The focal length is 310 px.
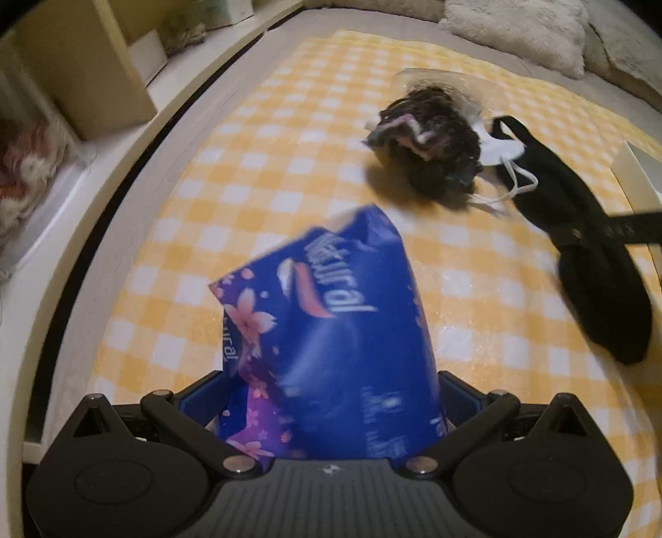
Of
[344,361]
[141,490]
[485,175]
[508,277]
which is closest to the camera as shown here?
[141,490]

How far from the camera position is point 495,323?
0.166m

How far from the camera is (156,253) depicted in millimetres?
188

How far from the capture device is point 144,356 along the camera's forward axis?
157 mm

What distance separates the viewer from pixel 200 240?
0.190 meters

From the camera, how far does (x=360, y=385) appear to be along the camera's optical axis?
0.098 m

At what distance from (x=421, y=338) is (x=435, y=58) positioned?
487mm

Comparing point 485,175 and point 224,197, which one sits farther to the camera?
point 485,175

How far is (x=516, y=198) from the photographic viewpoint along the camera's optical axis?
209 millimetres

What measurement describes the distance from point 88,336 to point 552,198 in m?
0.381

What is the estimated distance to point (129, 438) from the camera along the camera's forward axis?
6.0 centimetres

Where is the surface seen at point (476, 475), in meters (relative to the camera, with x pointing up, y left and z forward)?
(-0.037, -0.031, 0.053)

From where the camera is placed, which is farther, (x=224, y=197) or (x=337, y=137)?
(x=337, y=137)

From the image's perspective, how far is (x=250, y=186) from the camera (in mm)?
210

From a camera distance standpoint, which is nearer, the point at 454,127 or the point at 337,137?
the point at 454,127

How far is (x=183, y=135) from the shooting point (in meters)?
0.263

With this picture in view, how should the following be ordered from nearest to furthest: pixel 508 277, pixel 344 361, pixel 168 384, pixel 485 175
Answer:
pixel 344 361 → pixel 168 384 → pixel 508 277 → pixel 485 175

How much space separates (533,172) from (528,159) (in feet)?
0.057

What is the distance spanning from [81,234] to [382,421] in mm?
263

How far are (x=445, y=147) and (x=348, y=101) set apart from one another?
154 mm

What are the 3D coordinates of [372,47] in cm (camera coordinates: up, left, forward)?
(40.0, -6.7, 36.0)

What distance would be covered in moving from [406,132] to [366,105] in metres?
0.135

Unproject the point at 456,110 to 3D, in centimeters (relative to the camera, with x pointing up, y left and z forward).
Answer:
(13.2, -8.7, 17.1)
